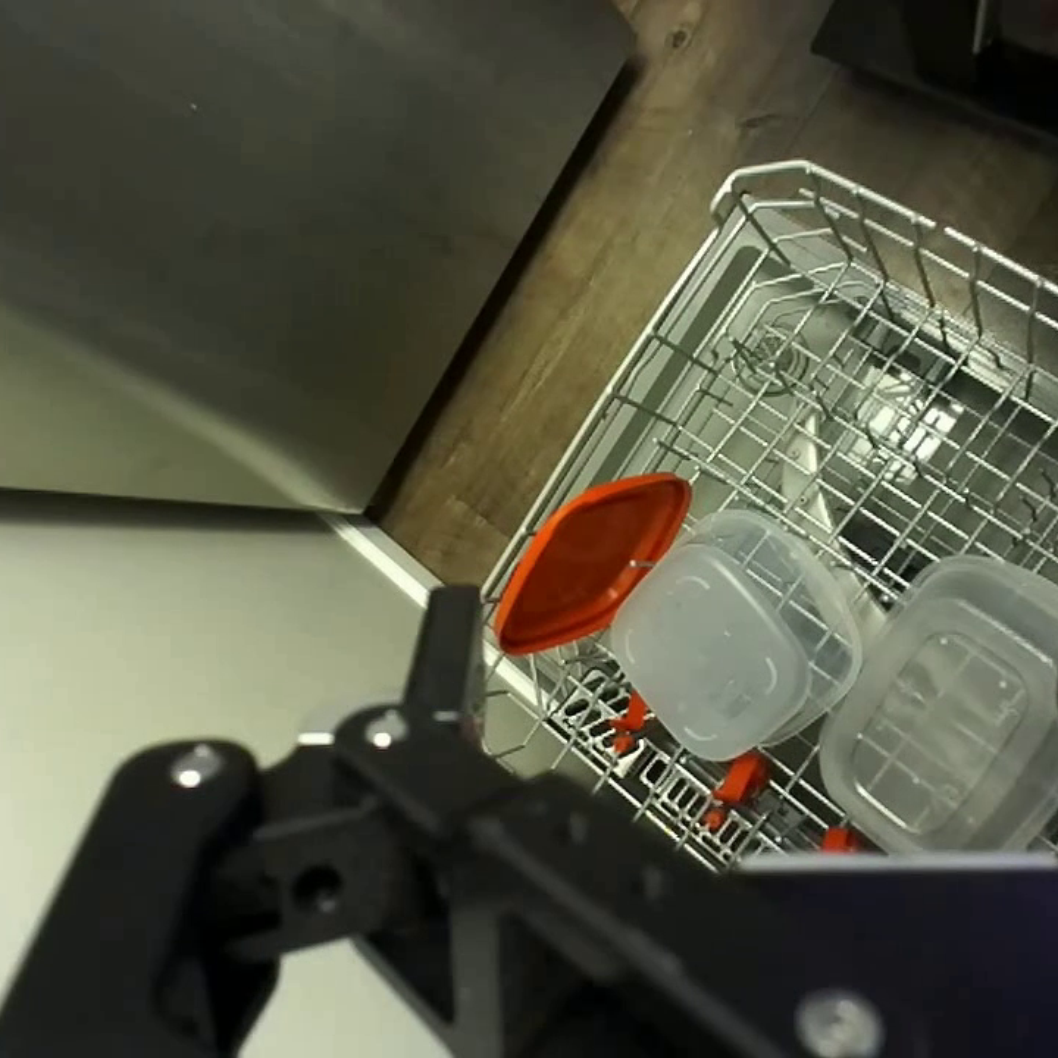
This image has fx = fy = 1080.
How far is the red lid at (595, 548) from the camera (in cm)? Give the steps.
Real size: about 17.4 cm
Edges: (511, 653), (657, 473)
Size in pixels = sqrt((657 - 511)^2 + (653 - 473)^2) = 232 px
Distance = focal length * real size / size in pixels = 1080 * 17.4 / 232 = 81.0 cm
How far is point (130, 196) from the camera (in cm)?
89.7
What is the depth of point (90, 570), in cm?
101.5
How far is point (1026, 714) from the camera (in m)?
0.683
